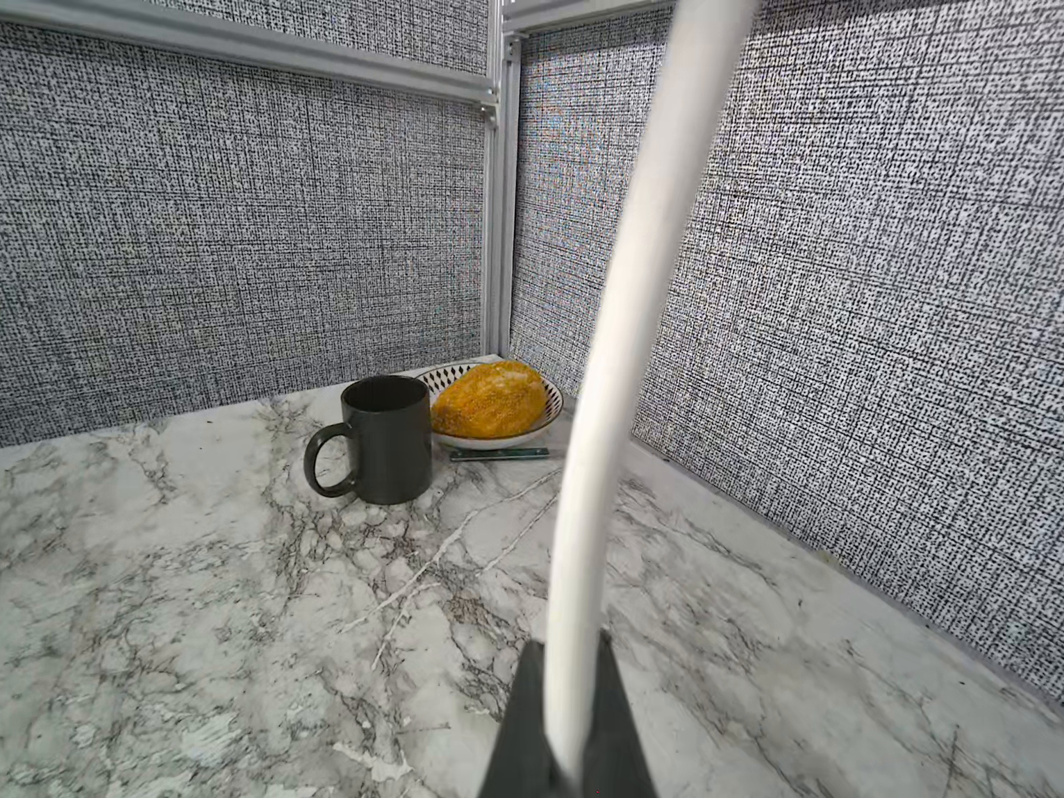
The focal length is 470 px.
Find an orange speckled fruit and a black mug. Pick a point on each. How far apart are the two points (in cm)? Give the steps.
Orange speckled fruit: at (494, 403), depth ~ 54.4 cm
Black mug: at (401, 421), depth ~ 43.3 cm
Gap across the image ~ 7.0 cm
Depth gap = 54.4 - 43.3 = 11.1 cm
Straight-line distance = sqrt(gap across the image**2 + depth gap**2) = sqrt(7.0**2 + 11.1**2) = 13.1 cm
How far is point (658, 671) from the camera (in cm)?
33.5
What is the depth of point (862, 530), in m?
0.465
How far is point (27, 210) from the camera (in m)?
0.477
